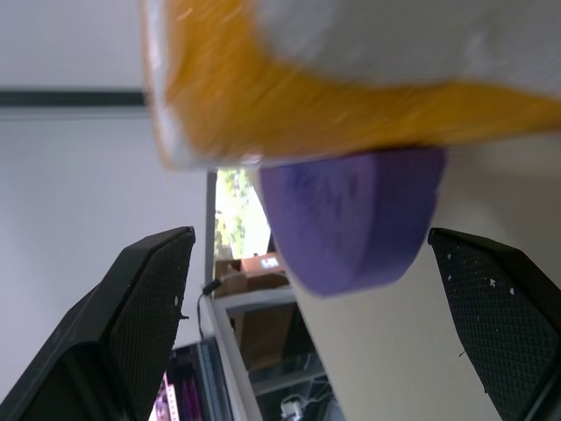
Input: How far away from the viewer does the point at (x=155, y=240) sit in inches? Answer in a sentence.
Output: It's about 3.3 inches away.
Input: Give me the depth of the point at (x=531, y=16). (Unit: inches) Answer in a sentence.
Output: I'd estimate 2.1 inches.
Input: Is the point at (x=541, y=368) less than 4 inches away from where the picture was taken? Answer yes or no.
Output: Yes
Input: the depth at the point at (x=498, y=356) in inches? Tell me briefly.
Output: Roughly 2.8 inches from the viewpoint.
